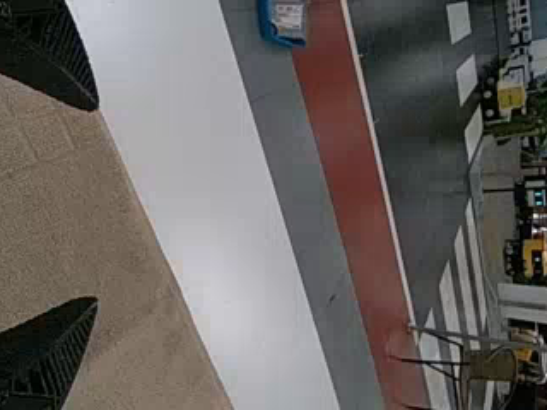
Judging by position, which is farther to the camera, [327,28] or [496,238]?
[496,238]

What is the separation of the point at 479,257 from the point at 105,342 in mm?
6784

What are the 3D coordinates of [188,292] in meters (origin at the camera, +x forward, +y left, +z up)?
(0.352, 0.082, -0.085)

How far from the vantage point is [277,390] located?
45.5 centimetres

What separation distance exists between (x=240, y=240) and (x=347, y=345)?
2.232 m

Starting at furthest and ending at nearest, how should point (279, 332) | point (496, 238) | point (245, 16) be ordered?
point (496, 238)
point (245, 16)
point (279, 332)

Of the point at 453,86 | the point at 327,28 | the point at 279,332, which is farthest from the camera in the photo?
the point at 453,86

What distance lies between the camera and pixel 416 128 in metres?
3.899

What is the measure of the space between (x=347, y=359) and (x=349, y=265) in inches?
23.39

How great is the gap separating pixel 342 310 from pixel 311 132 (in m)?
1.123

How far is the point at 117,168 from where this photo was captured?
0.290 m

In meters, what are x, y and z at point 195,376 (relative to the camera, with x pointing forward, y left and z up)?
(0.348, 0.074, -0.164)

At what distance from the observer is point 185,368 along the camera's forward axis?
1.108 ft

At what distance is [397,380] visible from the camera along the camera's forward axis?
3.106 metres

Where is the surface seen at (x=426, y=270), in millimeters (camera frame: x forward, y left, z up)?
(3904, -1554, -673)

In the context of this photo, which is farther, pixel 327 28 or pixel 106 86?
pixel 327 28

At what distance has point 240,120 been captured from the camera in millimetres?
421

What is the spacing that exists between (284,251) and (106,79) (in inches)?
11.41

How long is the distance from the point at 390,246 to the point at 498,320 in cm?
503.3

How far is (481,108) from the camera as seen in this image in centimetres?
752.7

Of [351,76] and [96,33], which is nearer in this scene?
[96,33]

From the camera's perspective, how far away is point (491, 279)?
677.5cm

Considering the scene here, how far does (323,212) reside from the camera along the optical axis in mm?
2230
